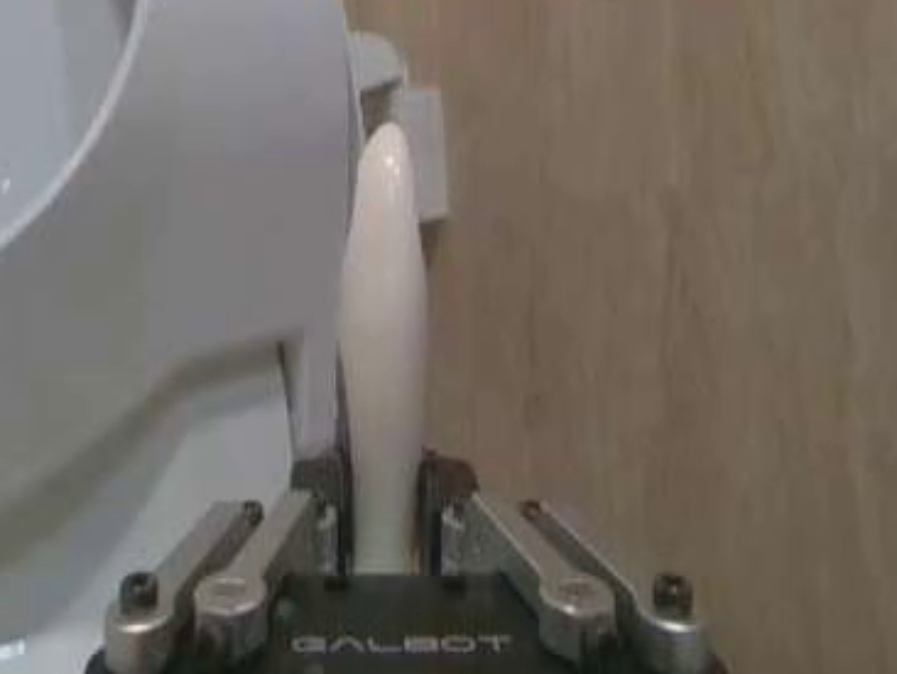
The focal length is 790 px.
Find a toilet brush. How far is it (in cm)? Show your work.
Pixel: (386, 346)
Opposite edges: (339, 348), (425, 348)
Apparent size = 425 - 339 = 86 px
Real size: about 2.0 cm
Distance = focal length * real size / apparent size = 790 * 2.0 / 86 = 18.4 cm
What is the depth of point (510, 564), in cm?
13.7
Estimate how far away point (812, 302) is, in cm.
48.8
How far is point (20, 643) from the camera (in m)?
0.267
